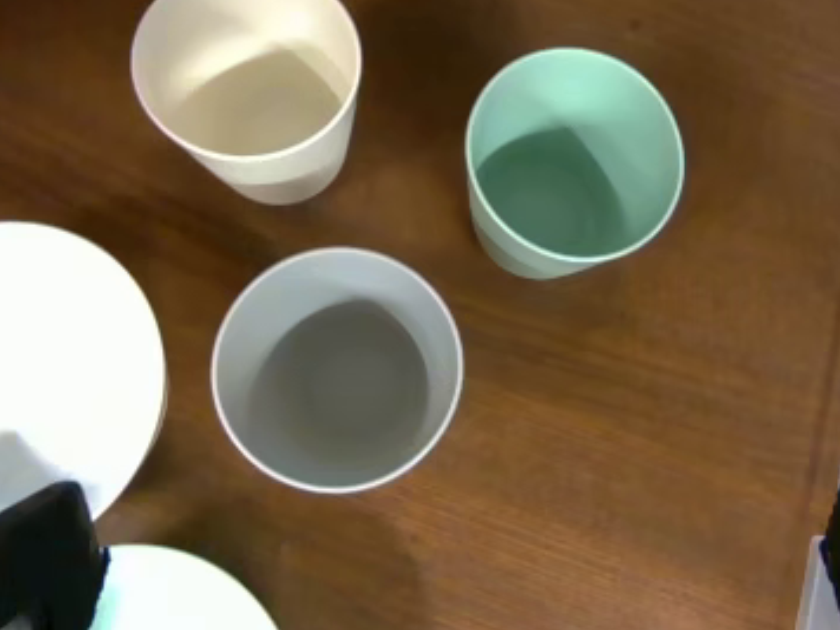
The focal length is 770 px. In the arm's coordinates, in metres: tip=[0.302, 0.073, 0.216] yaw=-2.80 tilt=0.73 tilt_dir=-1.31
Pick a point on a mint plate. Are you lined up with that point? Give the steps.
Mint plate: at (199, 621)
Where the gripper would land if it went straight down: (428, 480)
Error right in the image: about -0.087 m
Error up in the image: about -0.053 m
Image right, in the arm's axes = (cos(yaw), sin(yaw)) = (cos(-2.80), sin(-2.80)) = (-0.942, -0.335)
Image up, in the arm's axes = (-sin(yaw), cos(yaw)) = (0.335, -0.942)
Move = error right * image right + error up * image up = -0.087 * (-0.942, -0.335) + (-0.053) * (0.335, -0.942) = (0.064, 0.079) m
Target = tip + move = (0.302, 0.073) + (0.064, 0.079) = (0.366, 0.152) m
Length of the move = sqrt(0.064^2 + 0.079^2) = 0.102 m
Lined up (within 0.02 m)? 0.102 >= 0.02, so no
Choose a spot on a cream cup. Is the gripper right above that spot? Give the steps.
Cream cup: at (246, 79)
Where the gripper would land if it went straight down: (428, 480)
Error right in the image: about -0.081 m
Error up in the image: about 0.163 m
Image right, in the arm's axes = (cos(yaw), sin(yaw)) = (cos(-2.80), sin(-2.80)) = (-0.942, -0.335)
Image up, in the arm's axes = (-sin(yaw), cos(yaw)) = (0.335, -0.942)
Move = error right * image right + error up * image up = -0.081 * (-0.942, -0.335) + 0.163 * (0.335, -0.942) = (0.131, -0.126) m
Target = tip + move = (0.302, 0.073) + (0.131, -0.126) = (0.433, -0.053) m
Length of the move = sqrt(0.131^2 + (-0.126)^2) = 0.182 m
Lined up (within 0.02 m)? 0.182 >= 0.02, so no
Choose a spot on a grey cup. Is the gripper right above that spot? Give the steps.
Grey cup: at (338, 371)
Where the gripper would land if it went straight down: (428, 480)
Error right in the image: about -0.039 m
Error up in the image: about 0.043 m
Image right, in the arm's axes = (cos(yaw), sin(yaw)) = (cos(-2.80), sin(-2.80)) = (-0.942, -0.335)
Image up, in the arm's axes = (-sin(yaw), cos(yaw)) = (0.335, -0.942)
Move = error right * image right + error up * image up = -0.039 * (-0.942, -0.335) + 0.043 * (0.335, -0.942) = (0.051, -0.027) m
Target = tip + move = (0.302, 0.073) + (0.051, -0.027) = (0.353, 0.046) m
Length of the move = sqrt(0.051^2 + (-0.027)^2) = 0.058 m
Lined up (within 0.02 m)? 0.058 >= 0.02, so no
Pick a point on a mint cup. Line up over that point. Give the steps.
Mint cup: at (574, 159)
Where the gripper would land if it went straight down: (428, 480)
Error right in the image: about 0.062 m
Error up in the image: about 0.137 m
Image right, in the arm's axes = (cos(yaw), sin(yaw)) = (cos(-2.80), sin(-2.80)) = (-0.942, -0.335)
Image up, in the arm's axes = (-sin(yaw), cos(yaw)) = (0.335, -0.942)
Move = error right * image right + error up * image up = 0.062 * (-0.942, -0.335) + 0.137 * (0.335, -0.942) = (-0.013, -0.150) m
Target = tip + move = (0.302, 0.073) + (-0.013, -0.150) = (0.289, -0.077) m
Length of the move = sqrt((-0.013)^2 + (-0.150)^2) = 0.151 m
Lined up before moving (within 0.02 m)? 0.151 >= 0.02, so no
